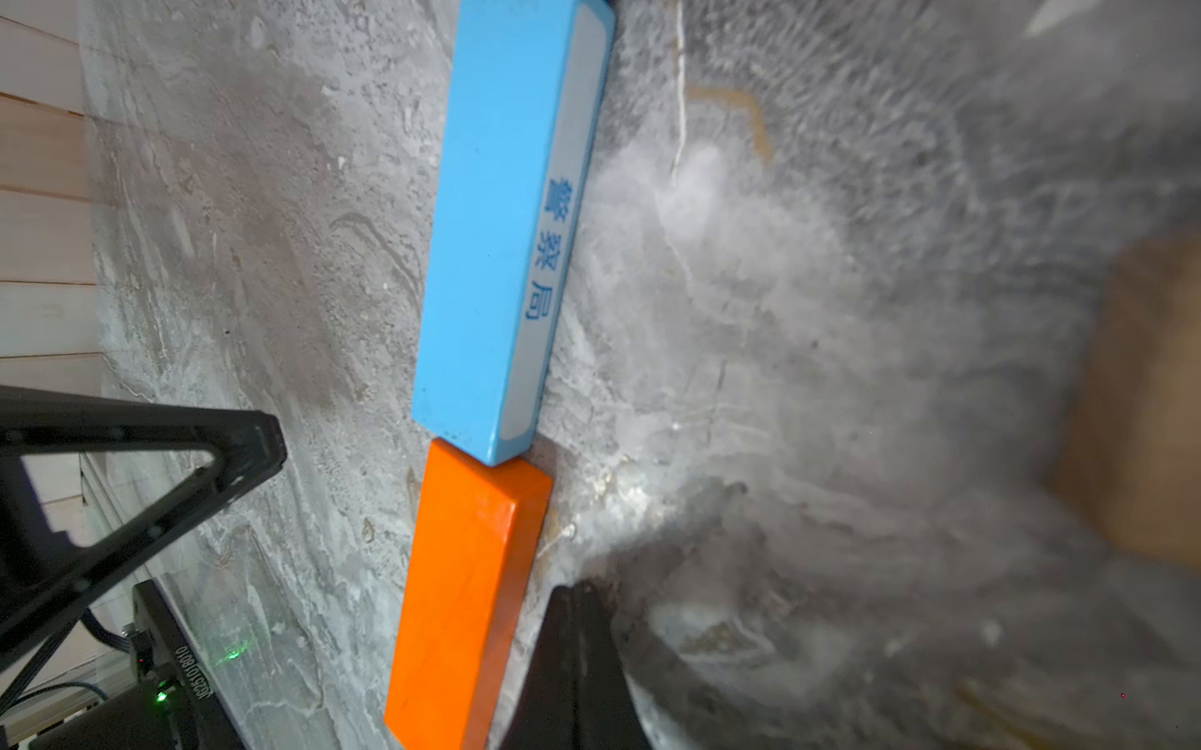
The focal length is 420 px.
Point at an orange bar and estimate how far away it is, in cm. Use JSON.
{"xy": [481, 511], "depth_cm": 9.2}
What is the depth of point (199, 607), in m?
0.255
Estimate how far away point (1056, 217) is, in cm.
5.2
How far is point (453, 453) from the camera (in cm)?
9.6
